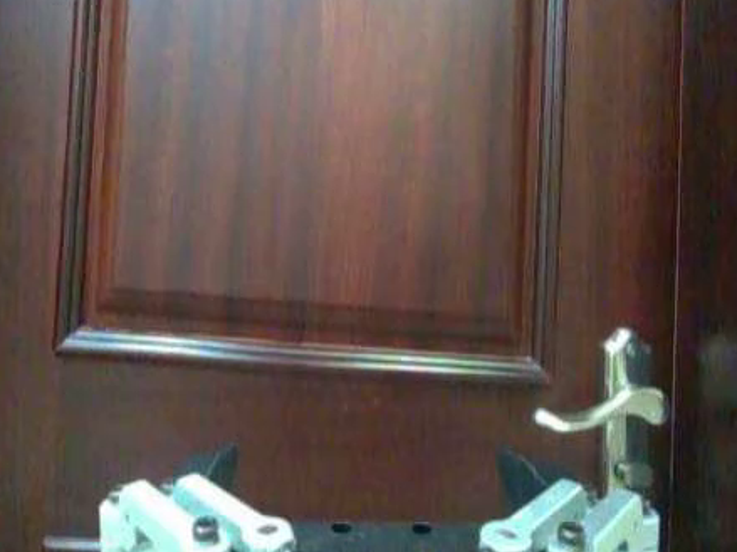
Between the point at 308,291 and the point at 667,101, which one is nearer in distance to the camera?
the point at 308,291

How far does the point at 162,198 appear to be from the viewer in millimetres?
474

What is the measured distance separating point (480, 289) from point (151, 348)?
0.296 m

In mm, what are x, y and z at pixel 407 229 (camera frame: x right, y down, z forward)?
(34, -32, 496)

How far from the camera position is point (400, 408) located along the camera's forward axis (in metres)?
0.488

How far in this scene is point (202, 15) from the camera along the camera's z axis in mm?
484

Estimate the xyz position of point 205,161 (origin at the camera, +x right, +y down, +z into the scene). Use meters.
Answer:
(-0.145, -0.076, 0.479)

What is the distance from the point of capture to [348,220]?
0.490m

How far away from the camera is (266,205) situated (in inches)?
19.03

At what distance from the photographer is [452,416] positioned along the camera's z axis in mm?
492

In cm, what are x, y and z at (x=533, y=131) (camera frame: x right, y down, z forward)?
(15.1, -10.0, 51.0)

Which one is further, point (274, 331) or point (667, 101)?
point (667, 101)

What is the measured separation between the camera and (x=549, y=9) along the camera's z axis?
516mm

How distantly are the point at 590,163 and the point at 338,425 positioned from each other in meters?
0.294

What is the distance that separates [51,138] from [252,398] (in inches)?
9.71

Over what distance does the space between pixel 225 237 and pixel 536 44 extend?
31.5 centimetres

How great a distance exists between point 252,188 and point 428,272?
16.8 centimetres

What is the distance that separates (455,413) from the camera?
1.617 ft

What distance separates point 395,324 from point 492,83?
19.0cm

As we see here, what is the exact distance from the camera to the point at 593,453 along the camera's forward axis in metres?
0.503

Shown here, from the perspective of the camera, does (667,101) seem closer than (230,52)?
No
